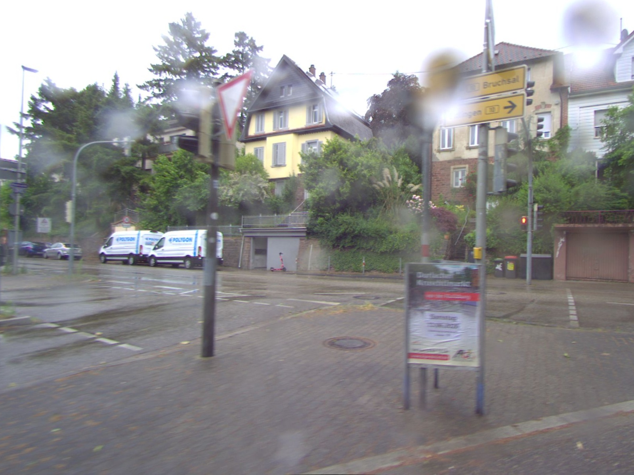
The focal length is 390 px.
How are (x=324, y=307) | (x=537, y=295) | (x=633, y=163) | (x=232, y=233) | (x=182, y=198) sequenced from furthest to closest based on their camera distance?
1. (x=182, y=198)
2. (x=232, y=233)
3. (x=633, y=163)
4. (x=537, y=295)
5. (x=324, y=307)

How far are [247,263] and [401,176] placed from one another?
42.4 feet

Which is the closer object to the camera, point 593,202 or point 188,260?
point 593,202

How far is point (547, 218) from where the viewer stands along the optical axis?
59.6 feet

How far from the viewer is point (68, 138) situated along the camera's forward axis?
39.3 metres

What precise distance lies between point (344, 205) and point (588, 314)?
730 inches

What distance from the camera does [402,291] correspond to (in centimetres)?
340

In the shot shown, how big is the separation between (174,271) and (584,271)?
23.4 metres

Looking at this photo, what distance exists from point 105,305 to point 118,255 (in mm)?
23047

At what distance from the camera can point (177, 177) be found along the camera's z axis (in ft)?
105

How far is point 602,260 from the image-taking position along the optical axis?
16777 mm

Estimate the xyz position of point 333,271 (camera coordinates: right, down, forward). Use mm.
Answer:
(913, 1848, 21748)

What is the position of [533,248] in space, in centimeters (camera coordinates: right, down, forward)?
(1063, 54, 1873)

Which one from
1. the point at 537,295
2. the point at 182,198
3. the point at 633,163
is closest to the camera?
the point at 537,295

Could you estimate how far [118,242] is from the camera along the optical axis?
29.7 meters

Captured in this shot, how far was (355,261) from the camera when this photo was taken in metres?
23.2

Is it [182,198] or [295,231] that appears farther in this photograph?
[182,198]

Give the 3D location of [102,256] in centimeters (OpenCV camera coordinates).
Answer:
(-1651, 143, 3087)

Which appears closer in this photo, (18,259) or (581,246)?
(581,246)

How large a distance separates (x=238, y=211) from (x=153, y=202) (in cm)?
1063

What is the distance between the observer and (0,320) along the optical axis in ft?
22.7

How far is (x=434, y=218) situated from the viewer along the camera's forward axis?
2211 centimetres

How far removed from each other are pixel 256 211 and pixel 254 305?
22697 mm
